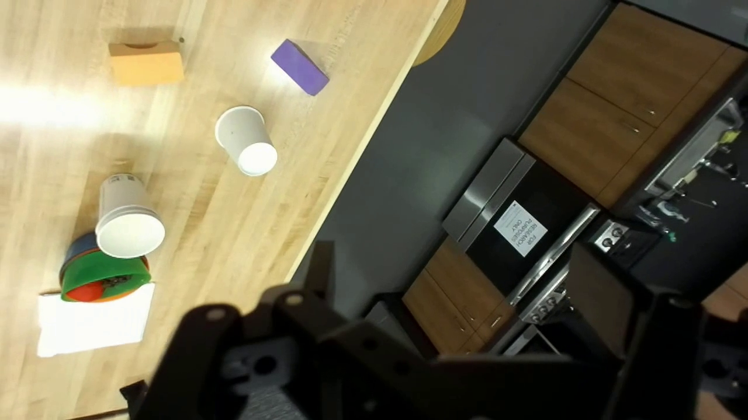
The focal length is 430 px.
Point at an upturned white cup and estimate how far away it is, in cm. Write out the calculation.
Location: (239, 130)
Endpoints: (231, 108), (258, 176)
Size in pixels = √((258 - 231)² + (176 - 108)²) = 73 px
True size ≈ 11.4 cm
Distance from the camera = focal length × true size / size in pixels = 430 × 11.4 / 73 = 67.2 cm
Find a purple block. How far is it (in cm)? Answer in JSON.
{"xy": [298, 67], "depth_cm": 63.2}
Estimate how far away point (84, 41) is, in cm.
49.8
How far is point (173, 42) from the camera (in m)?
0.55
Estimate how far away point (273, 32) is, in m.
0.61
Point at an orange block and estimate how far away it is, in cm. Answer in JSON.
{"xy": [146, 63], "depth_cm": 51.4}
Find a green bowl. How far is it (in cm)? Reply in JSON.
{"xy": [96, 272], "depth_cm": 62.9}
